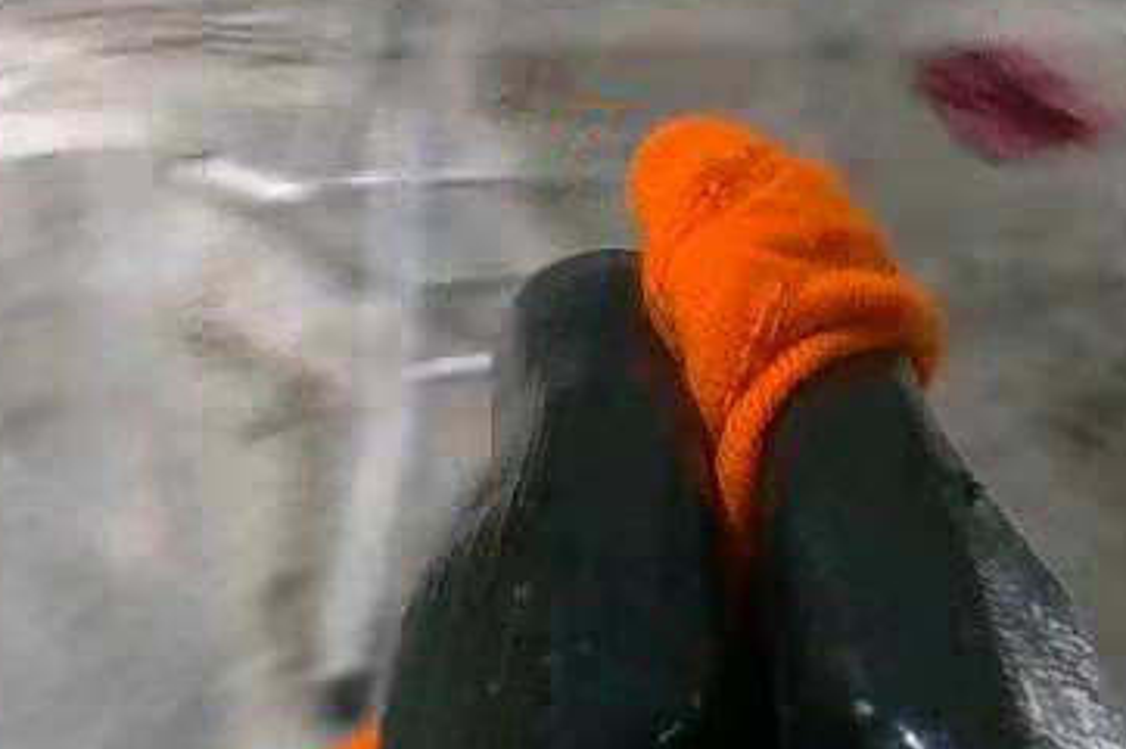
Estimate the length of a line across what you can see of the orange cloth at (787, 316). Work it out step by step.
Real size: about 1.5 cm
Edge pixels: (673, 354), (909, 276)
Apparent size = sqrt((909 - 673)^2 + (354 - 276)^2) = 249 px
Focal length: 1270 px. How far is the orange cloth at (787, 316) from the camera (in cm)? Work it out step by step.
Depth = focal length * real size / apparent size = 1270 * 1.5 / 249 = 7.7 cm
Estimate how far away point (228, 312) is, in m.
1.162
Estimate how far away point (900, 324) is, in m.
0.076
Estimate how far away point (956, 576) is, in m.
0.061
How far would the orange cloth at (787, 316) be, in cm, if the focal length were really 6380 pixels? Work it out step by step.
Depth = focal length * real size / apparent size = 6380 * 1.5 / 249 = 38.4 cm
